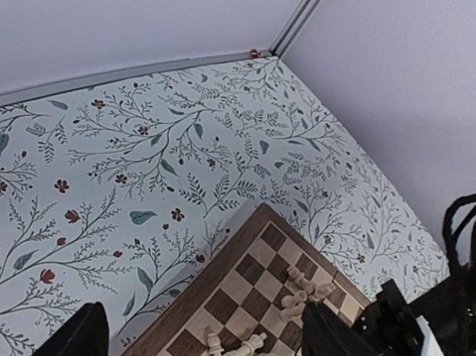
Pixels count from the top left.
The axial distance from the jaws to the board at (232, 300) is 172 mm.
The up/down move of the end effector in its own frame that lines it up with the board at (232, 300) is 202 mm down.
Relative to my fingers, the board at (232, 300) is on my right.
